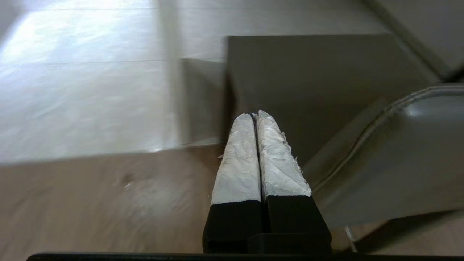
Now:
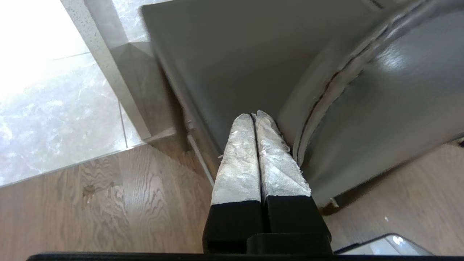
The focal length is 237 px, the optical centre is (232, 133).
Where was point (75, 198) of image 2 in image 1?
[115, 182]
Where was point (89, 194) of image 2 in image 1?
[128, 181]
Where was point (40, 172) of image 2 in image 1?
[90, 154]
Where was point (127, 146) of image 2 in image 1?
[168, 147]
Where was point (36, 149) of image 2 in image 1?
[92, 133]
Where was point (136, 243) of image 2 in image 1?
[159, 235]
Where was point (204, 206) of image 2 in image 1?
hidden
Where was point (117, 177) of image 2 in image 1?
[154, 172]
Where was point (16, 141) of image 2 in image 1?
[78, 123]
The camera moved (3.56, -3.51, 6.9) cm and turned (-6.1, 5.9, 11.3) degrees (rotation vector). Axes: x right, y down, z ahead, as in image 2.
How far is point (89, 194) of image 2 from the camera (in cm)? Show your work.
Same point in image 1: (128, 181)
Lens distortion: small
With the camera's turn undone = (128, 181) rotated by (6.1, -5.9, -11.3) degrees = (110, 179)
Shift in x = 110 - 89 = 21 px
Pixels from centre = 110 - 232 = -122 px
Depth = (focal length × move right - pixels from centre × move ahead) / shift = (237 × 3.56 - (-122) × 6.9) / 21 = (843.72 - (-841.8)) / 21 = 1685.52 / 21 = 80.3 cm
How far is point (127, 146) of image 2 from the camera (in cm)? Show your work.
Same point in image 1: (168, 147)
Lens distortion: small
With the camera's turn undone = (168, 147) rotated by (6.1, -5.9, -11.3) degrees = (143, 137)
Shift in x = 143 - 127 = 16 px
Pixels from centre = 143 - 232 = -89 px
Depth = (focal length × move right - pixels from centre × move ahead) / shift = (237 × 3.56 - (-89) × 6.9) / 16 = (843.72 - (-614.1)) / 16 = 1457.82 / 16 = 91.1 cm
